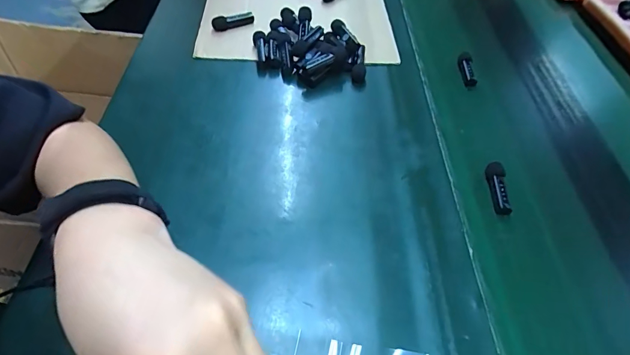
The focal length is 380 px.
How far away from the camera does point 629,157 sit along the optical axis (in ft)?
1.978

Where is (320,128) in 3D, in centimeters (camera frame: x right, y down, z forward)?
(0.6, -6.1, 47.0)

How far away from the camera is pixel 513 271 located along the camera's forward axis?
0.388 meters

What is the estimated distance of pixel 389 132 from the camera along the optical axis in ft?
1.551

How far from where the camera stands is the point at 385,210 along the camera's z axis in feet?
1.266

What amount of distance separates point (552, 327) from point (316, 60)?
0.399 m

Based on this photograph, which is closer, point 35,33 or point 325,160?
point 325,160

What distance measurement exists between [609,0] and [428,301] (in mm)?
736

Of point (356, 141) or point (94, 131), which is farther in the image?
point (356, 141)

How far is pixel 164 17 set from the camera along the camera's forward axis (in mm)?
644

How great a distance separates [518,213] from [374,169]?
165mm

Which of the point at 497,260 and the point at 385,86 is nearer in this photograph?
the point at 497,260

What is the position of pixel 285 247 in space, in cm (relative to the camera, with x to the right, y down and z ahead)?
(-2.8, 6.8, 36.8)

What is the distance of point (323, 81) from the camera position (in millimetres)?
517

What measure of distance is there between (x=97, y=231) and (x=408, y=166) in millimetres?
335

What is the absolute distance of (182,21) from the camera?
63.6 cm

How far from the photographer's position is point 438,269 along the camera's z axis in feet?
1.166

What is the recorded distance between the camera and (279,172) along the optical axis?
42.5cm

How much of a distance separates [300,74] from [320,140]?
0.113 metres

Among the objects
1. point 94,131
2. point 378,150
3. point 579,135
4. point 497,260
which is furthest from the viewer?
point 579,135

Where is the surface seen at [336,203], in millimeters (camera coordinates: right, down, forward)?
(22, 27, 397)

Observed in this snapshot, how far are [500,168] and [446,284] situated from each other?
0.174 m

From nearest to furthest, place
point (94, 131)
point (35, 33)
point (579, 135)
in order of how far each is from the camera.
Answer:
1. point (94, 131)
2. point (579, 135)
3. point (35, 33)
